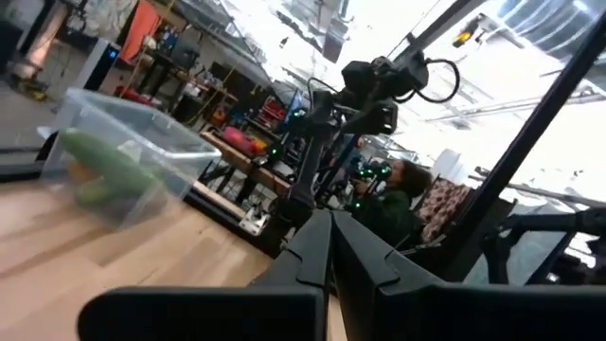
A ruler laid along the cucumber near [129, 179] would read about 15.0 centimeters.
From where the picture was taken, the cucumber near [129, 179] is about 44.9 centimeters away.
